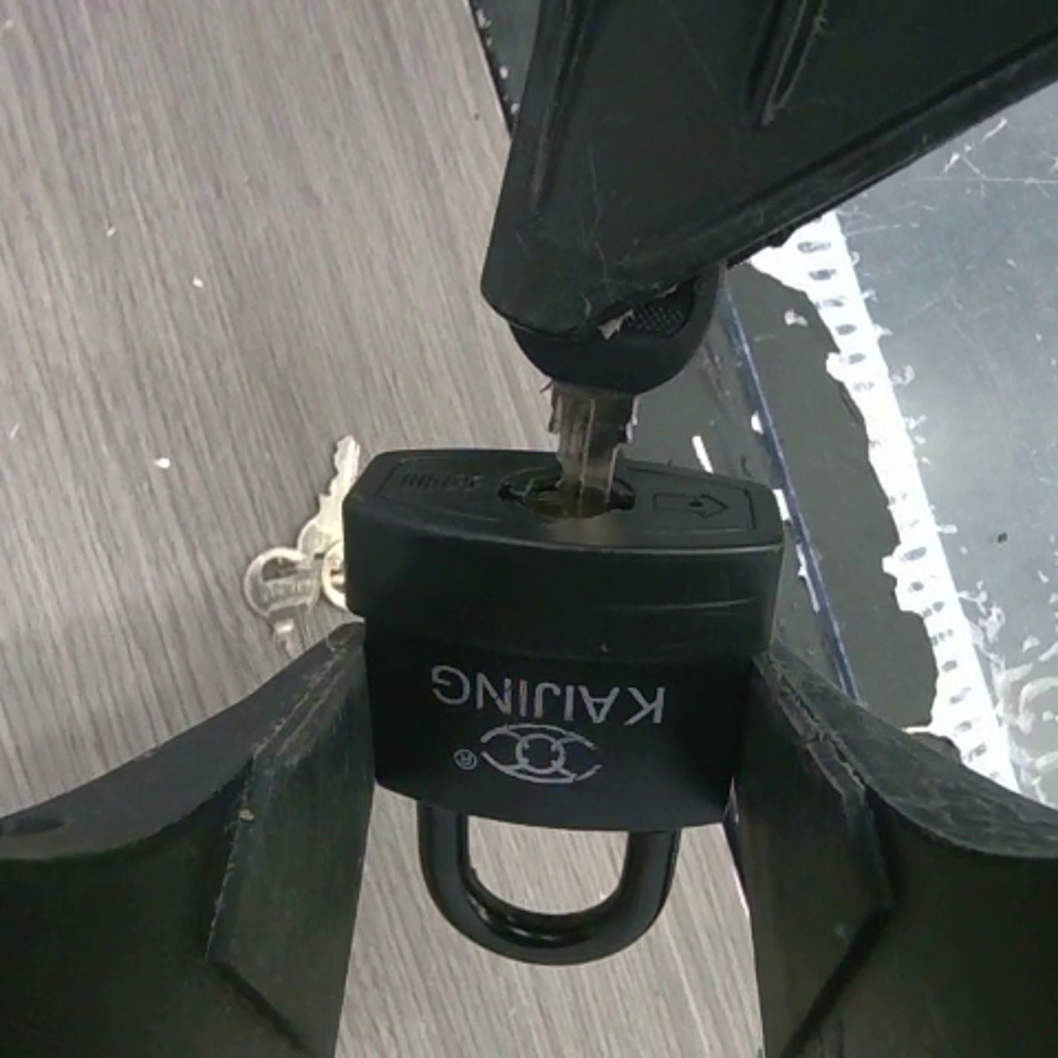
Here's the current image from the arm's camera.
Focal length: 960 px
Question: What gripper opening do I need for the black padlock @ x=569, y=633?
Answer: 5.0 centimetres.

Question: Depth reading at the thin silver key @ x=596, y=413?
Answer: 12.0 centimetres.

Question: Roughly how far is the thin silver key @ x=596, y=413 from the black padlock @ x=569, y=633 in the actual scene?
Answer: 2.8 centimetres.

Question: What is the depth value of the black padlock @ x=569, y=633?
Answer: 11.8 centimetres.

